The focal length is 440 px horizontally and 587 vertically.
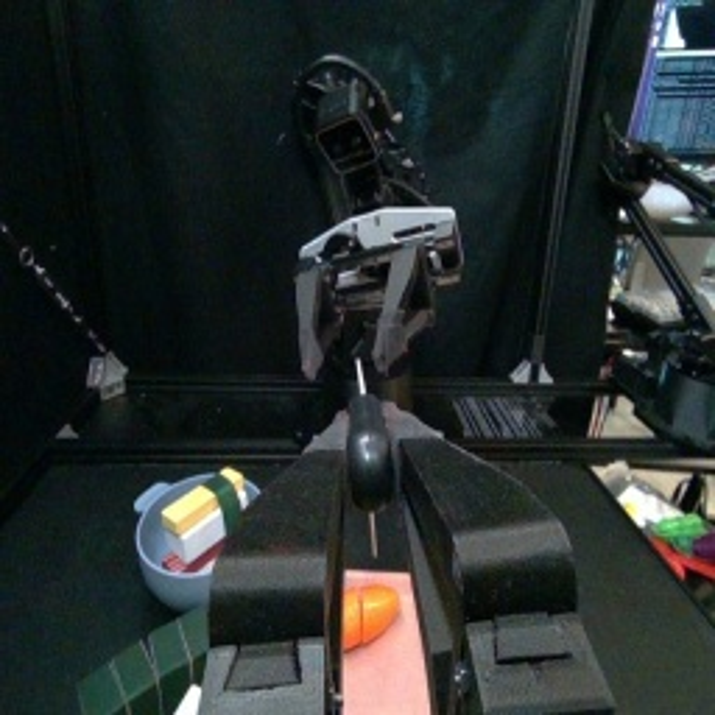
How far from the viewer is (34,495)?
0.493 m

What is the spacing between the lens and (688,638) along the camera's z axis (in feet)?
1.294

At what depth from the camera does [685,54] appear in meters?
0.878

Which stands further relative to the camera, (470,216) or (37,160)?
(470,216)

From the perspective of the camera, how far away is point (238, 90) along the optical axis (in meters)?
0.637

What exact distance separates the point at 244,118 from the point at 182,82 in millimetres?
94

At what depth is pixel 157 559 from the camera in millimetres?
391

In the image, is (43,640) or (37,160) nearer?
(43,640)

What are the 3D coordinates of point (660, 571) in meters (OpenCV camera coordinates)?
(0.317, 0.166, 0.455)

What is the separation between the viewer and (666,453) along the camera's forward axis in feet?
2.012

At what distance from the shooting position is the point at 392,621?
378 mm

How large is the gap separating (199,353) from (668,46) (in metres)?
1.014

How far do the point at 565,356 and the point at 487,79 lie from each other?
14.25 inches

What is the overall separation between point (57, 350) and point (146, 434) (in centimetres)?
14.6

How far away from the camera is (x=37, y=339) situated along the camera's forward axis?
0.551 metres

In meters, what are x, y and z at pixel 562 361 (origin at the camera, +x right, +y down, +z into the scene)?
(0.351, 0.001, 0.748)

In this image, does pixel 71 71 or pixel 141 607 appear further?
pixel 71 71
